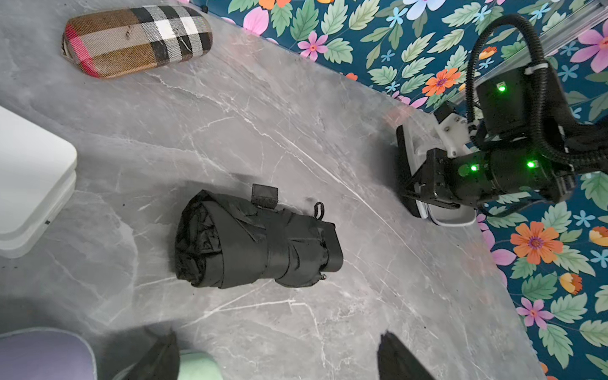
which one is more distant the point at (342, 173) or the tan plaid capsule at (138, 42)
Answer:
It's the point at (342, 173).
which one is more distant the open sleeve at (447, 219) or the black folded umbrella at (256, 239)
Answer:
It's the open sleeve.
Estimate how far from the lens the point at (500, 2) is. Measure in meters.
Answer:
I'd say 0.575 meters.
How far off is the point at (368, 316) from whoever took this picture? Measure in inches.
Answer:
It's about 14.3 inches away.
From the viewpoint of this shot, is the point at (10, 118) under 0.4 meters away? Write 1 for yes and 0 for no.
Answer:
1
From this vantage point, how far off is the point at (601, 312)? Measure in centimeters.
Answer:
The depth is 60.6 centimeters.
